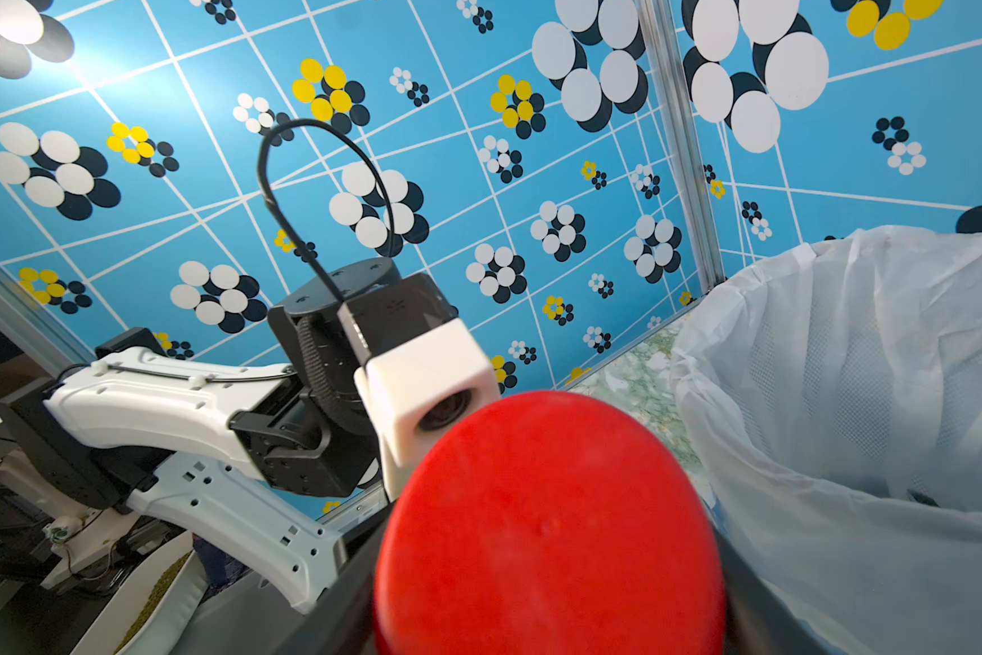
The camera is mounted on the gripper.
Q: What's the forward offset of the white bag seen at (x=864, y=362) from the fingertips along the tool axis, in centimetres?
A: 21.7 centimetres
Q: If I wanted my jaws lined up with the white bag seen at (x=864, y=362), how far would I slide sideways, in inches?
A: 11.3 inches to the right
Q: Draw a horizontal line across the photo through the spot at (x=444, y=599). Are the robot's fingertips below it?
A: no
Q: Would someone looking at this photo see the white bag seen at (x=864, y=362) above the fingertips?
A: yes
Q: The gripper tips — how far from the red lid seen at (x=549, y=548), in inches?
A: 1.1 inches
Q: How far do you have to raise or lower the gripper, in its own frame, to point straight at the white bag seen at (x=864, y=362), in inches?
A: 3.9 inches down
